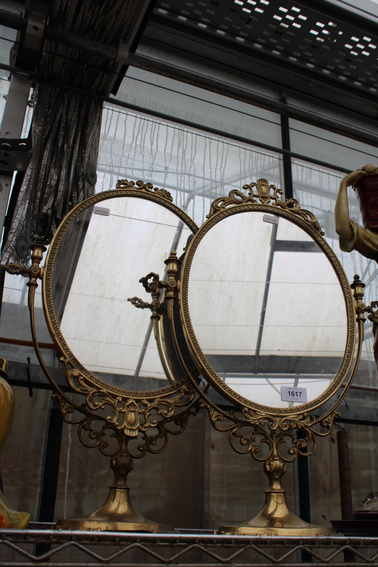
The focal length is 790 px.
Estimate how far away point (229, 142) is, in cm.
146.5
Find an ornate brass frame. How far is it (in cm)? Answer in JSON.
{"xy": [260, 414], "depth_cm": 105.9}
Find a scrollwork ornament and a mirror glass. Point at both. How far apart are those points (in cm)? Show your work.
Scrollwork ornament: at (263, 199), depth ~ 121.4 cm
Mirror glass: at (268, 309), depth ~ 115.0 cm
Gap across the image ~ 16.8 cm
Depth gap = 121.4 - 115.0 = 6.4 cm
Straight-line distance = sqrt(gap across the image**2 + depth gap**2) = sqrt(16.8**2 + 6.4**2) = 18.0 cm
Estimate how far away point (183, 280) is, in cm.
109.3
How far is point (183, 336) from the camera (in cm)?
108.8
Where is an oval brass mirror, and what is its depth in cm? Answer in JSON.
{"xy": [116, 333], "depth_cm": 107.7}
